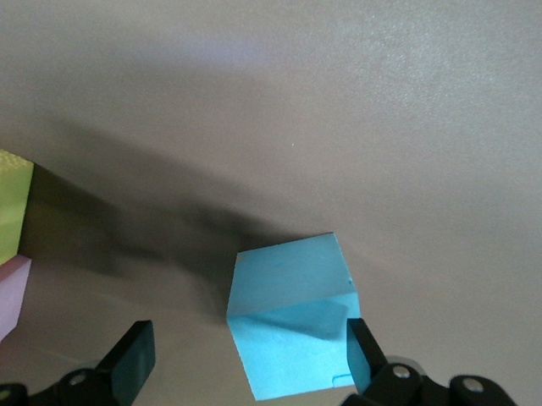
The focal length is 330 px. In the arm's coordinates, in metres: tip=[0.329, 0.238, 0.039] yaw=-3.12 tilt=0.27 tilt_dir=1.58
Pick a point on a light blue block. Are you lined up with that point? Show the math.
Light blue block: at (292, 295)
Where the gripper would land: (251, 323)
Error right in the image ≈ 0.019 m
Error up in the image ≈ 0.023 m
Image right, in the arm's axes = (cos(yaw), sin(yaw)) = (cos(-3.12), sin(-3.12)) = (-1.000, -0.022)
Image up, in the arm's axes = (-sin(yaw), cos(yaw)) = (0.022, -1.000)
Move = error right × image right + error up × image up = 0.019 × (-1.000, -0.022) + 0.023 × (0.022, -1.000) = (-0.018, -0.023) m
Goal = tip + move = (0.329, 0.238) + (-0.018, -0.023) = (0.311, 0.215) m
Distance to move = √((-0.018)² + (-0.023)²) = 0.029 m
Lined up (within 0.02 m)? 0.029 ≥ 0.02, so no
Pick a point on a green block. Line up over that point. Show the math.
Green block: at (15, 169)
Where the gripper would land: (251, 323)
Error right in the image ≈ -0.119 m
Error up in the image ≈ 0.073 m
Image right, in the arm's axes = (cos(yaw), sin(yaw)) = (cos(-3.12), sin(-3.12)) = (-1.000, -0.022)
Image up, in the arm's axes = (-sin(yaw), cos(yaw)) = (0.022, -1.000)
Move = error right × image right + error up × image up = -0.119 × (-1.000, -0.022) + 0.073 × (0.022, -1.000) = (0.121, -0.070) m
Goal = tip + move = (0.329, 0.238) + (0.121, -0.070) = (0.450, 0.168) m
Distance to move = √(0.121² + (-0.070)²) = 0.140 m
Lined up before the move (within 0.02 m)? 0.140 ≥ 0.02, so no
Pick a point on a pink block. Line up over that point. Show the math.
Pink block: at (13, 271)
Where the gripper would land: (251, 323)
Error right in the image ≈ -0.138 m
Error up in the image ≈ 0.013 m
Image right, in the arm's axes = (cos(yaw), sin(yaw)) = (cos(-3.12), sin(-3.12)) = (-1.000, -0.022)
Image up, in the arm's axes = (-sin(yaw), cos(yaw)) = (0.022, -1.000)
Move = error right × image right + error up × image up = -0.138 × (-1.000, -0.022) + 0.013 × (0.022, -1.000) = (0.138, -0.010) m
Goal = tip + move = (0.329, 0.238) + (0.138, -0.010) = (0.467, 0.228) m
Distance to move = √(0.138² + (-0.010)²) = 0.138 m
Lined up before the move (within 0.02 m)? 0.138 ≥ 0.02, so no
